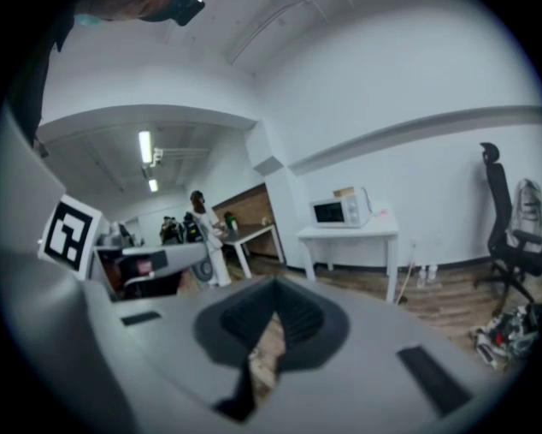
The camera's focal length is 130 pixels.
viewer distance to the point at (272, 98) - 4.4 ft
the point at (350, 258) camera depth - 4.6 ft
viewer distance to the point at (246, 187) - 7.5 ft
